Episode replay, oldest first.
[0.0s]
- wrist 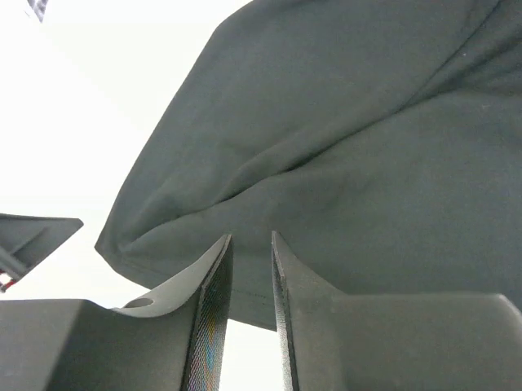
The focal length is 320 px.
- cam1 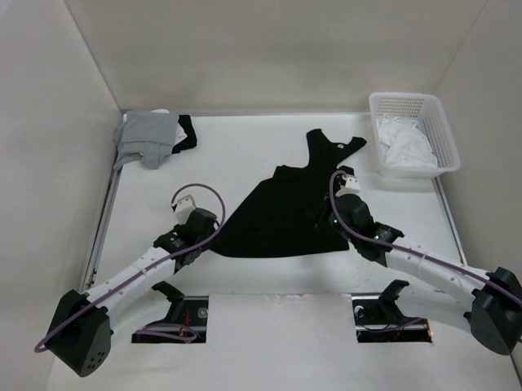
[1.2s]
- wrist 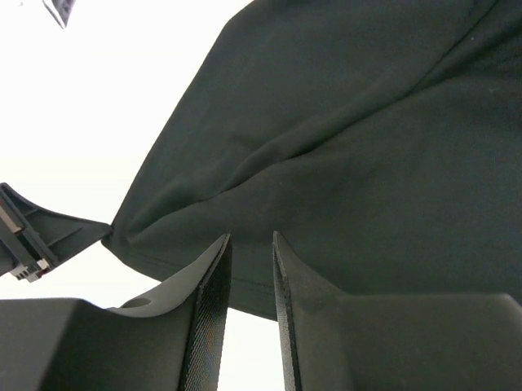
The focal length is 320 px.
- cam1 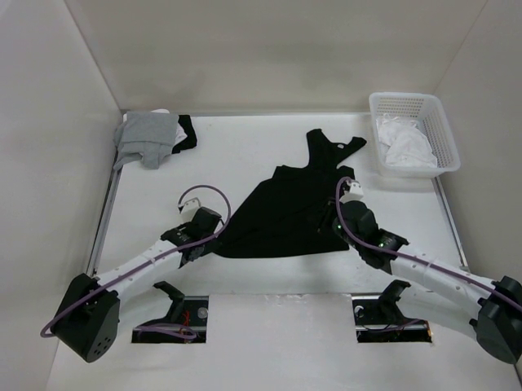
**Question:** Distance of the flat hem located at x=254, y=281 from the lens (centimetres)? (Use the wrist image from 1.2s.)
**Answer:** Depth: 28.0 centimeters.

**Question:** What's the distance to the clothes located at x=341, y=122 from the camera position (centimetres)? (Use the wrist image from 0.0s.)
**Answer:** Maybe 24.6 centimeters.

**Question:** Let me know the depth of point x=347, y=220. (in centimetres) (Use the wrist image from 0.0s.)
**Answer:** Roughly 24.1 centimeters from the viewpoint.

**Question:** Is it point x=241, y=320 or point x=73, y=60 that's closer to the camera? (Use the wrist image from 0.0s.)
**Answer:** Point x=241, y=320 is closer to the camera.

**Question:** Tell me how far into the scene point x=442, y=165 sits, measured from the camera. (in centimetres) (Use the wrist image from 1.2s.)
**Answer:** Point x=442, y=165 sits about 20.8 centimeters away.

